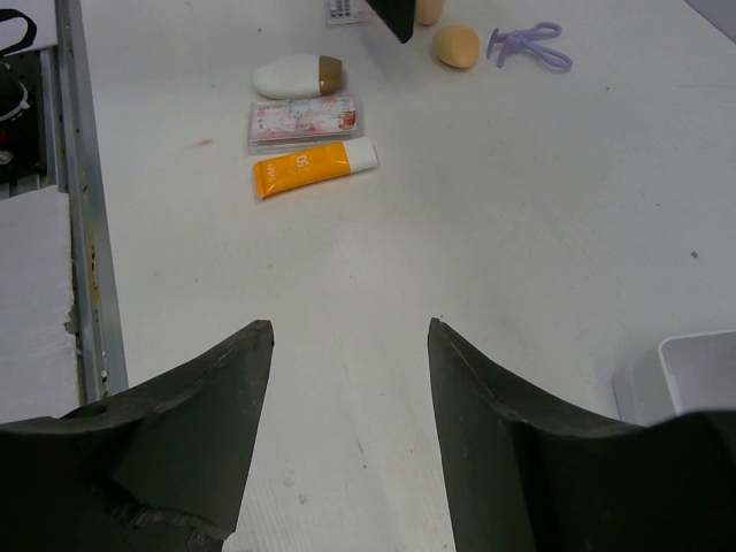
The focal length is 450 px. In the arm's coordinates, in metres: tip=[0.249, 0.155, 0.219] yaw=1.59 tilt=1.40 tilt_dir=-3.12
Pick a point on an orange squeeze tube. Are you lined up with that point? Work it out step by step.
Orange squeeze tube: at (328, 161)
Where the gripper would land if lowered straight down: (364, 441)
Error right in the picture ≈ -0.036 m
Error up in the picture ≈ 0.249 m
Picture right, in the arm's axes = (cos(yaw), sin(yaw)) = (cos(1.59), sin(1.59)) = (-0.019, 1.000)
Picture up, in the arm's axes = (-sin(yaw), cos(yaw)) = (-1.000, -0.019)
Move = error right × picture right + error up × picture up = -0.036 × (-0.019, 1.000) + 0.249 × (-1.000, -0.019) = (-0.248, -0.041) m
New position = tip + move = (0.249, 0.155) + (-0.248, -0.041) = (0.001, 0.114) m
Distance to move = √((-0.248)² + (-0.041)²) = 0.251 m
Lined up (within 0.02 m)? 0.251 ≥ 0.02, so no
